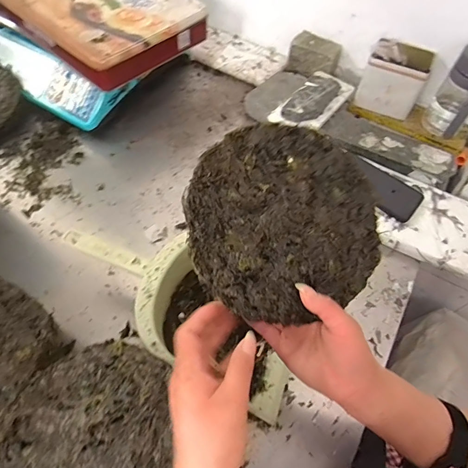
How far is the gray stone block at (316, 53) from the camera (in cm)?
80.6
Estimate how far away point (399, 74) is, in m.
0.684
